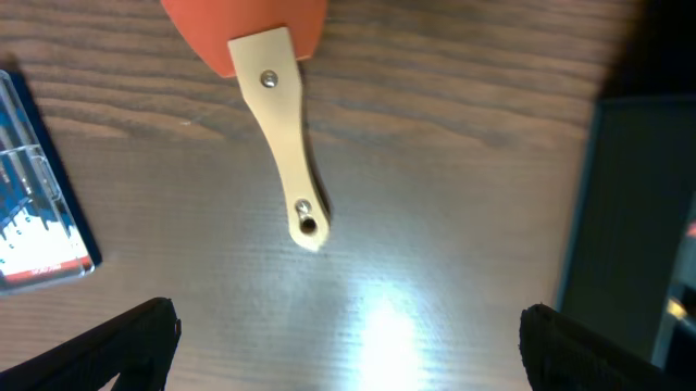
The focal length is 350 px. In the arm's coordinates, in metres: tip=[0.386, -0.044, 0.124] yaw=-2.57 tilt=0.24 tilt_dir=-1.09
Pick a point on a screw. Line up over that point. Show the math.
Screw: at (269, 77)
Spot straight below the gripper: (344, 202)
Error right in the picture ≈ -0.043 m
Error up in the picture ≈ 0.075 m
Picture right, in the arm's axes = (cos(yaw), sin(yaw)) = (cos(-2.57), sin(-2.57)) = (-0.841, -0.541)
Picture up, in the arm's axes = (-sin(yaw), cos(yaw)) = (0.541, -0.841)
Move = error right · picture right + error up · picture up = -0.043 · (-0.841, -0.541) + 0.075 · (0.541, -0.841) = (0.077, -0.040) m
Goal = tip + move = (0.386, -0.044) + (0.077, -0.040) = (0.463, -0.084) m
Distance to move = √(0.077² + (-0.040)²) = 0.087 m
Lined up to begin with (within 0.02 m)? 0.087 ≥ 0.02, so no
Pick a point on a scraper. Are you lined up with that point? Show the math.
Scraper: at (250, 36)
Spot straight below the gripper: (344, 202)
Error right in the picture ≈ -0.053 m
Error up in the picture ≈ 0.097 m
Picture right, in the arm's axes = (cos(yaw), sin(yaw)) = (cos(-2.57), sin(-2.57)) = (-0.841, -0.541)
Picture up, in the arm's axes = (-sin(yaw), cos(yaw)) = (0.541, -0.841)
Move = error right · picture right + error up · picture up = -0.053 · (-0.841, -0.541) + 0.097 · (0.541, -0.841) = (0.097, -0.053) m
Goal = tip + move = (0.386, -0.044) + (0.097, -0.053) = (0.483, -0.097) m
Distance to move = √(0.097² + (-0.053)²) = 0.111 m
Lined up (within 0.02 m)? 0.111 ≥ 0.02, so no
